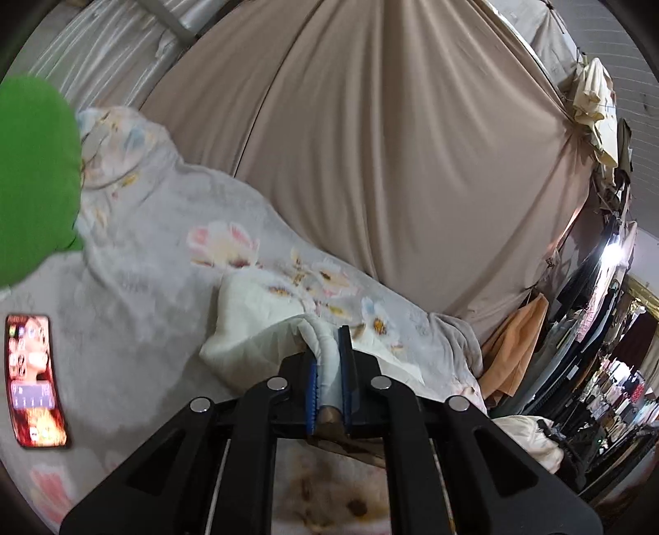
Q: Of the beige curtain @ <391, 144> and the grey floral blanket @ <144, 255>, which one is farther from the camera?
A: The beige curtain
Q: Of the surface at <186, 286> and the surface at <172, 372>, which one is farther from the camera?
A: The surface at <186, 286>
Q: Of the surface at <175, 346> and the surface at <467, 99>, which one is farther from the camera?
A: The surface at <467, 99>
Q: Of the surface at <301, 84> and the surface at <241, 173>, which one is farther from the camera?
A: The surface at <241, 173>
